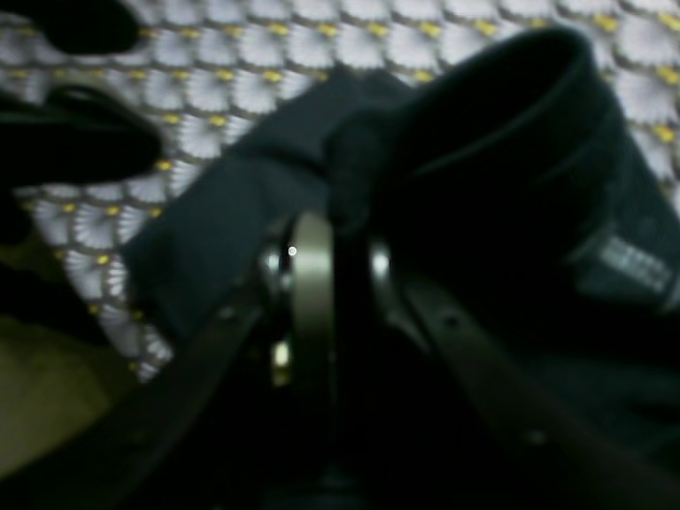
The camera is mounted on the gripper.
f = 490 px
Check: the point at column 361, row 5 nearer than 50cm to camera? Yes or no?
yes
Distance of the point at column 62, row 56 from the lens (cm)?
about 27.2cm
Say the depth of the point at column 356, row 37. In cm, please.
about 24.0cm
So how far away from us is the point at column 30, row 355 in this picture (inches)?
about 41.5in
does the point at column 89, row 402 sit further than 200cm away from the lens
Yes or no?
no
